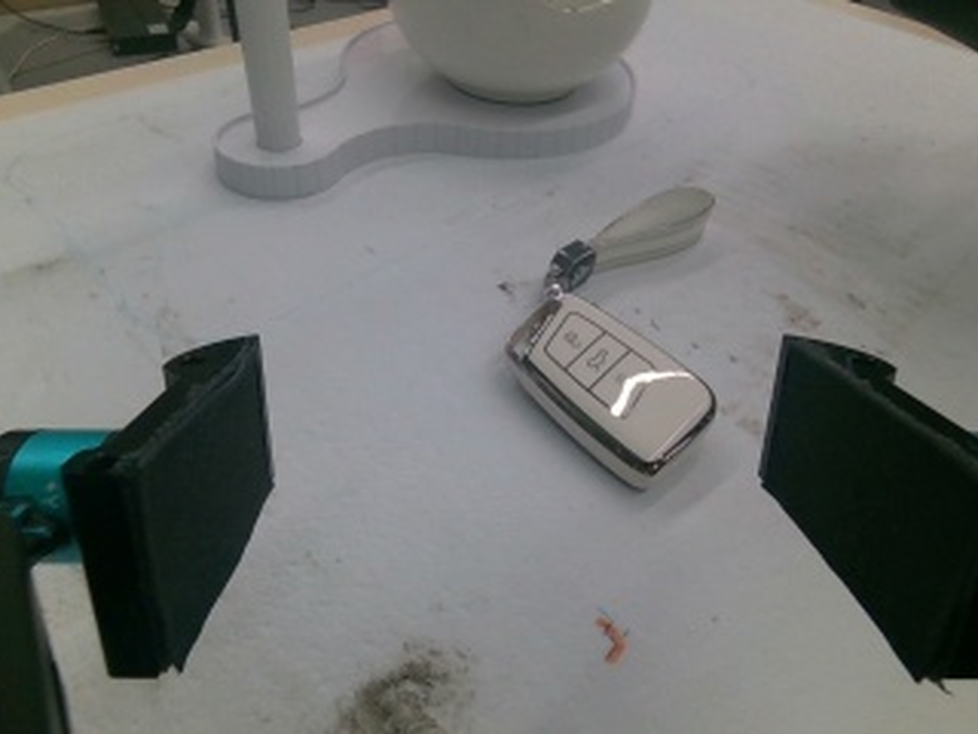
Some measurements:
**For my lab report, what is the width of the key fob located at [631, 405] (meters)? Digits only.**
0.039

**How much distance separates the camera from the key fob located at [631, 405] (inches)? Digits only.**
7.9

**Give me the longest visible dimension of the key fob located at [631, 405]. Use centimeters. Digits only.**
6.3

